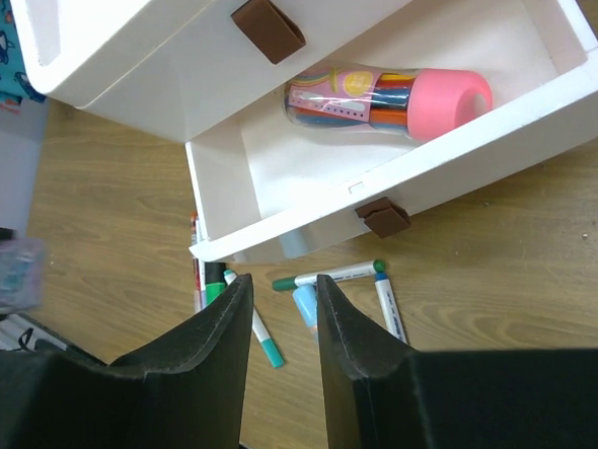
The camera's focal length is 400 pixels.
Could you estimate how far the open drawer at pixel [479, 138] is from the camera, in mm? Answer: Estimated at 186 mm.
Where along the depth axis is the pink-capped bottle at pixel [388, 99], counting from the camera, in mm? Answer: Approximately 239 mm.
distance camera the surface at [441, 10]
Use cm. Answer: 26.7 cm.
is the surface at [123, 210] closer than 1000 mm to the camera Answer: yes
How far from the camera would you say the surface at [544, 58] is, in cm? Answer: 23.2 cm from the camera.
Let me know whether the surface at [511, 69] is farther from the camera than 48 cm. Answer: no
